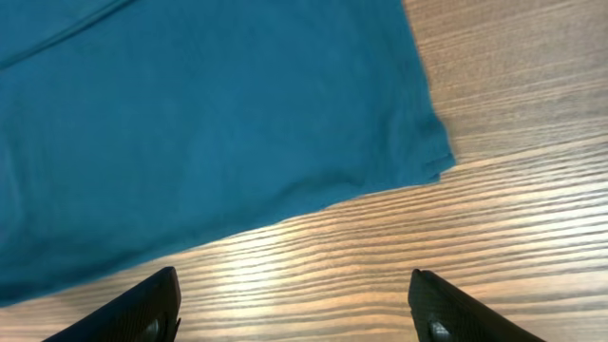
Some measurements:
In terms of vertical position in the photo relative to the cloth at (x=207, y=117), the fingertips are further down.
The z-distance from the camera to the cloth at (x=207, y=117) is 255 mm.
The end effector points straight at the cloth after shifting 79 mm left and 5 mm up.
